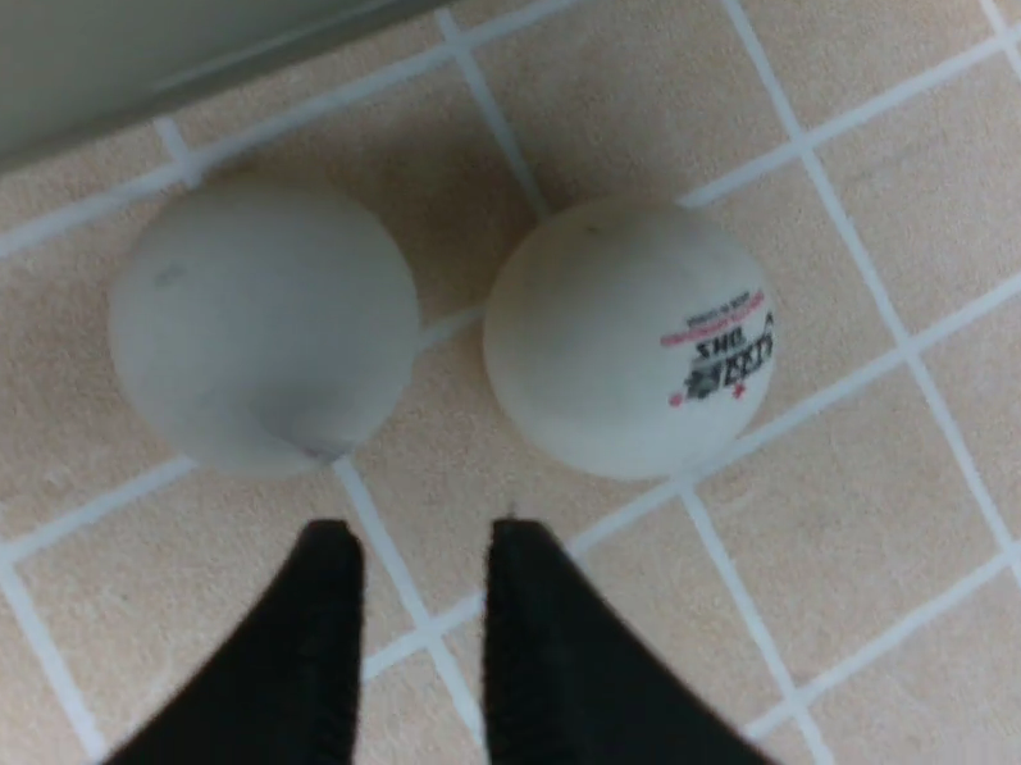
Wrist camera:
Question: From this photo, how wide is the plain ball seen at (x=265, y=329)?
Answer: 38 mm.

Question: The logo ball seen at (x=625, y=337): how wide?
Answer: 39 mm.

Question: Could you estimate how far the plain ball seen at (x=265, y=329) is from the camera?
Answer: 135 mm.

